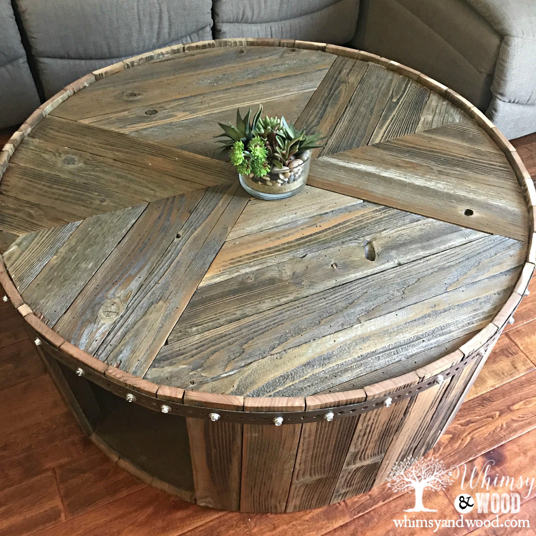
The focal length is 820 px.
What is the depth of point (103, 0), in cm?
250.8
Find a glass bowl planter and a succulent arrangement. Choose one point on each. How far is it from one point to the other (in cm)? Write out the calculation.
Glass bowl planter: at (280, 179), depth ≈ 179.0 cm
Succulent arrangement: at (267, 148), depth ≈ 173.6 cm
Difference across the image ≈ 6.8 cm
Depth difference = 179.0 − 173.6 = 5.4 cm
Total distance = √(difference across the image² + depth difference²) = √(6.8² + 5.4²) = 8.7 cm
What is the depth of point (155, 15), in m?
2.601
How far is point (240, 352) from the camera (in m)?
1.574
